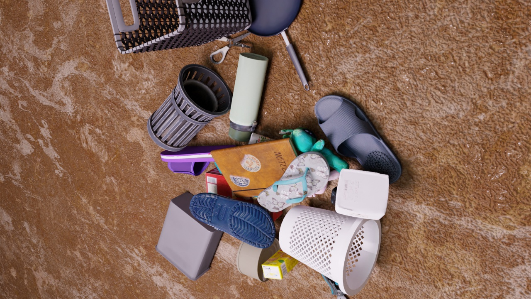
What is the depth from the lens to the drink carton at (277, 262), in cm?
105.9
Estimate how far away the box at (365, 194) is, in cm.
87.7
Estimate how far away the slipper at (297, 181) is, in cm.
93.5
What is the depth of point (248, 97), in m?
0.971
